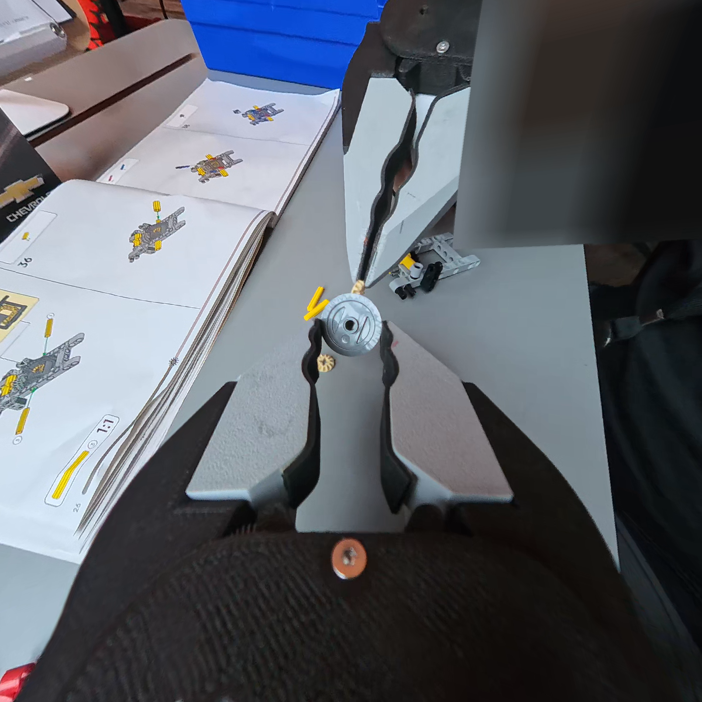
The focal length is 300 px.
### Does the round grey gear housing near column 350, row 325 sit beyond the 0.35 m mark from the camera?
No

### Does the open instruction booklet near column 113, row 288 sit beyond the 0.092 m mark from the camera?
Yes

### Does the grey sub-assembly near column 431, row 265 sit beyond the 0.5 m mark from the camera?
No

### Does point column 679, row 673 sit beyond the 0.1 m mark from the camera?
Yes

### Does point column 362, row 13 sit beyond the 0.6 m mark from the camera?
No

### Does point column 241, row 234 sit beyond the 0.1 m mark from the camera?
Yes

